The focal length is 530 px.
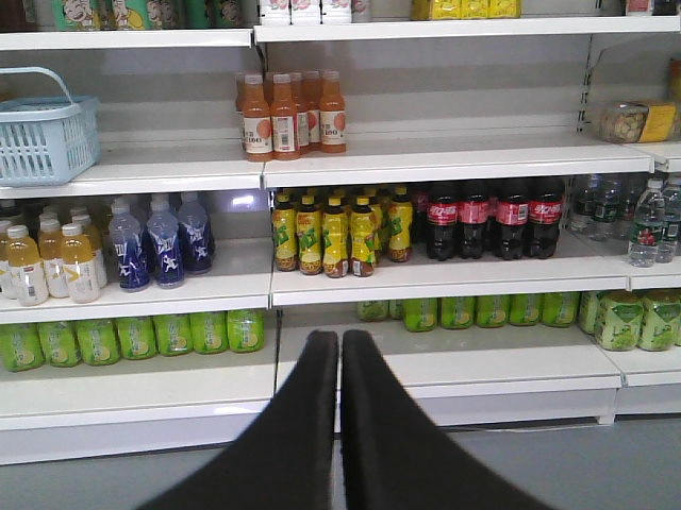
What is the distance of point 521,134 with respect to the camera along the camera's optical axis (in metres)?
1.477

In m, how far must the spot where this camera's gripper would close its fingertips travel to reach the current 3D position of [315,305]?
1.596

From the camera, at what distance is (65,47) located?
1006 mm

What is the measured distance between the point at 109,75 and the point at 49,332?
68.8cm

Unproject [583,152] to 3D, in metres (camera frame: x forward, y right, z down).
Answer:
(1.257, 0.586, -0.209)

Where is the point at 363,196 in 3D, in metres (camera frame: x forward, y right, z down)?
(1.262, 0.063, -0.106)

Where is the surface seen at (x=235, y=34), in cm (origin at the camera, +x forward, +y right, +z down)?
(103.2, -19.8, -40.3)

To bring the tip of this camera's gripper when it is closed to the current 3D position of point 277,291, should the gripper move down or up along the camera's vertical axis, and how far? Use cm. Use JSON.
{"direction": "down", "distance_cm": 9.6}

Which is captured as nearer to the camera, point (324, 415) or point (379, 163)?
point (324, 415)

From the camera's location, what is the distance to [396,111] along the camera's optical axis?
1.468 m

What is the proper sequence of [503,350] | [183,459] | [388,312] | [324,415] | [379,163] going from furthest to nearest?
[388,312], [503,350], [183,459], [379,163], [324,415]

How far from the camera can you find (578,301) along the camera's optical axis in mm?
1512

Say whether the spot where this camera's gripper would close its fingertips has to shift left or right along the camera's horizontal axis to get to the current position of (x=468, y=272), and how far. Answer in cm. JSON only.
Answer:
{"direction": "right", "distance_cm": 33.5}

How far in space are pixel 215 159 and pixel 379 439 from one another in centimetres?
126.5

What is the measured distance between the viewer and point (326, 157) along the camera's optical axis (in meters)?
1.279

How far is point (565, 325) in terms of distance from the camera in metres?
1.544

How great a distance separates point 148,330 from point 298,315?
0.445 metres

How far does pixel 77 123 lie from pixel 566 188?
52.17 inches

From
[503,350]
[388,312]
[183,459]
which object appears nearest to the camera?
[183,459]

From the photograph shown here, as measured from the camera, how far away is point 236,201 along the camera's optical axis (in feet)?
5.038

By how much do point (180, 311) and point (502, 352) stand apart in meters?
0.856

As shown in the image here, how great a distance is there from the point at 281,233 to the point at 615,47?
3.394 ft

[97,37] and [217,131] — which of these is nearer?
[97,37]

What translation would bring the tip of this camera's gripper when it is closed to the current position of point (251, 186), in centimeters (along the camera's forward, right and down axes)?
(103.6, -18.8, -14.8)

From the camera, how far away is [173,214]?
1.298 metres

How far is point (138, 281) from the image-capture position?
128.9 centimetres

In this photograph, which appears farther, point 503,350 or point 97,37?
point 503,350
